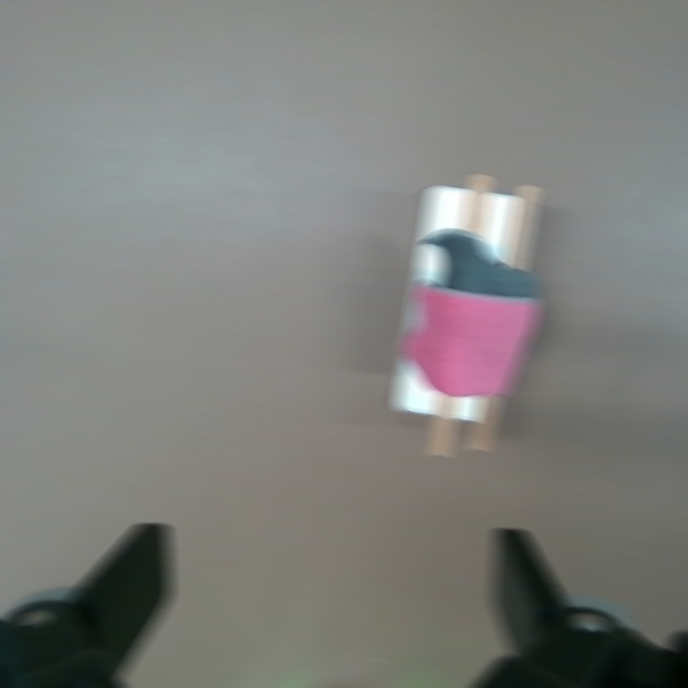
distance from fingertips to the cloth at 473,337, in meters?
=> About 0.324 meters
